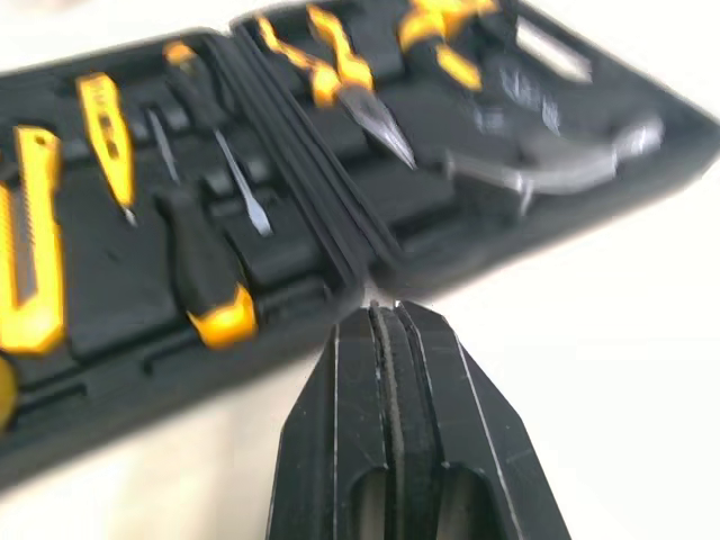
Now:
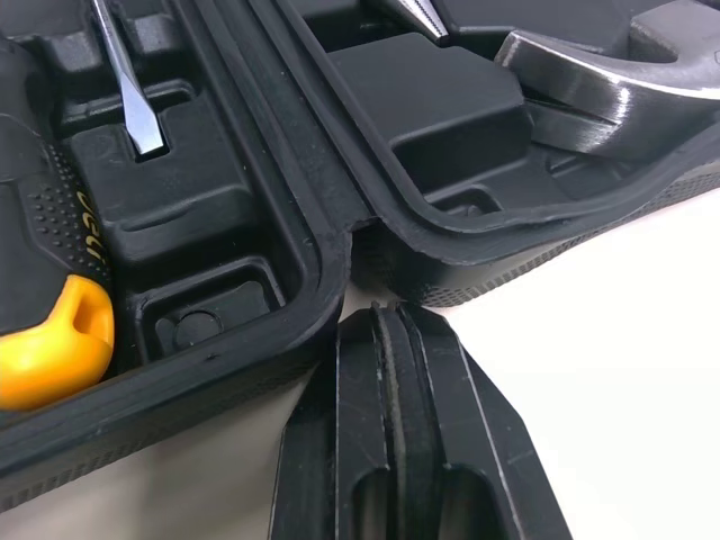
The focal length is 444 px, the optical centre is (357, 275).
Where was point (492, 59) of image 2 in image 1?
[439, 172]
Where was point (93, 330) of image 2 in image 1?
[247, 313]
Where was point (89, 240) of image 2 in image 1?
[241, 274]
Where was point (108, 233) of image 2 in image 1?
[247, 272]
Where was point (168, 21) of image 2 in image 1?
[266, 163]
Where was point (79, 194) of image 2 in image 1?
[233, 254]
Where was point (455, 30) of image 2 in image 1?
[420, 163]
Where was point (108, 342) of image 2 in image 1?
[253, 320]
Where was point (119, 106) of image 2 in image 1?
[242, 209]
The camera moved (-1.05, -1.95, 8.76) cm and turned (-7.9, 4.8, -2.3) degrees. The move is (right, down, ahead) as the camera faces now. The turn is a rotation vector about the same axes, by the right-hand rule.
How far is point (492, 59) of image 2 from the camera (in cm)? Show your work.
Same point in image 1: (439, 172)
Lens distortion: small
With the camera's turn undone = (439, 172) rotated by (7.9, -4.8, 2.3) degrees = (409, 109)
Shift in x = 409 - 492 = -83 px
Pixels from centre = 409 - 357 = 52 px
Depth = (focal length * move right - pixels from centre * move ahead) / shift = (444 * (-1.05) - 52 * 8.76) / (-83) = (-466.2 - 455.52) / (-83) = -921.72 / (-83) = 11.1 cm
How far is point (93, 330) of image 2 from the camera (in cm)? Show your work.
Same point in image 1: (247, 313)
Lens distortion: small
With the camera's turn undone = (247, 313) rotated by (7.9, -4.8, 2.3) degrees = (207, 247)
Shift in x = 207 - 93 = 114 px
Pixels from centre = 207 - 357 = -150 px
Depth = (focal length * move right - pixels from centre * move ahead) / shift = (444 * (-1.05) - (-150) * 8.76) / 114 = (-466.2 - (-1314)) / 114 = 847.8 / 114 = 7.4 cm
